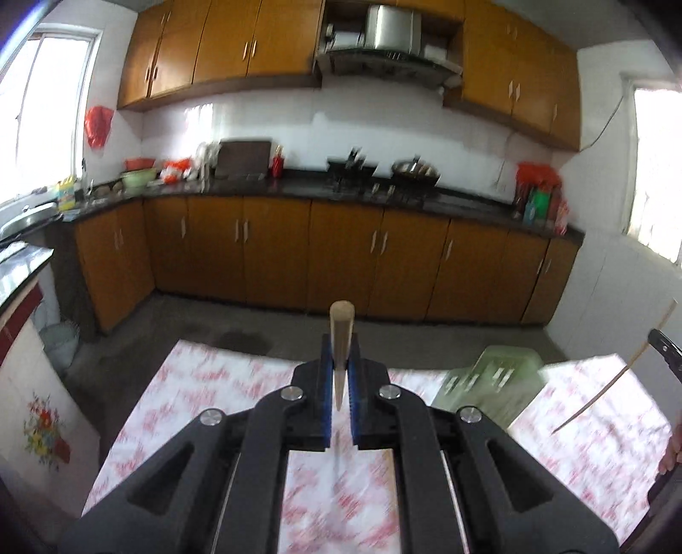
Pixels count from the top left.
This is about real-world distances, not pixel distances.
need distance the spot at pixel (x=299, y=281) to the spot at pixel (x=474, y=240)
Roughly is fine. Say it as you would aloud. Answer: One hundred three centimetres.
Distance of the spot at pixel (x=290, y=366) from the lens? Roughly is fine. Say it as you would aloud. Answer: Forty-two centimetres.
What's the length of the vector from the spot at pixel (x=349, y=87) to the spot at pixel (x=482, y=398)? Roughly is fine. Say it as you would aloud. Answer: One hundred eighty-nine centimetres.
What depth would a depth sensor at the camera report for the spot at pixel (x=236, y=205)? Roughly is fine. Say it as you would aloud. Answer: One hundred twenty-nine centimetres.
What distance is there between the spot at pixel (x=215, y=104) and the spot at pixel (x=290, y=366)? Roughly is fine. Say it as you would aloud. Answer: Two hundred one centimetres.
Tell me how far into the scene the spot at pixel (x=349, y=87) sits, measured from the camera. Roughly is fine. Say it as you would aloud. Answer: One hundred forty-five centimetres.
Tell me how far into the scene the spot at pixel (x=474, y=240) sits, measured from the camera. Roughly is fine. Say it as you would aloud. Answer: One hundred thirty-three centimetres.
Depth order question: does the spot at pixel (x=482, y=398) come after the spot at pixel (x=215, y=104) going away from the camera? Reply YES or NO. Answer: NO.
